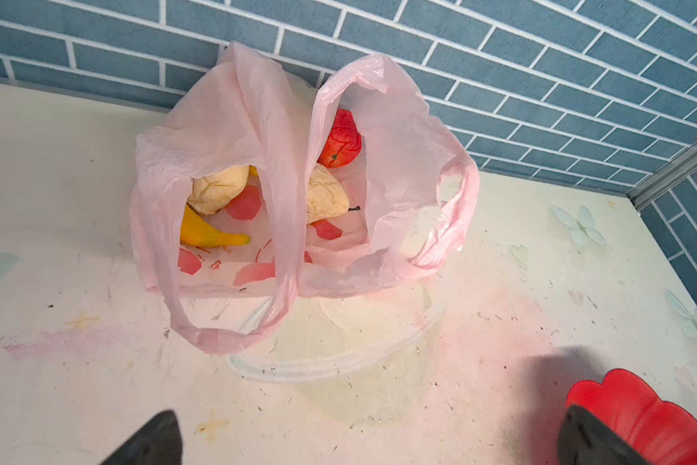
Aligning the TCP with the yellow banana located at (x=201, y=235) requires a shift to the left.
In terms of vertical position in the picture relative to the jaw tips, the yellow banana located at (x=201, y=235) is further up.
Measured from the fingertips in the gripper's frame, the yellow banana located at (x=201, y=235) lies 164mm to the left, 114mm down and 274mm forward.
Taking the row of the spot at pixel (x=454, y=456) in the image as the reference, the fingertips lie above it.
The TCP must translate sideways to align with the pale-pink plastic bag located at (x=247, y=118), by 98mm to the left.
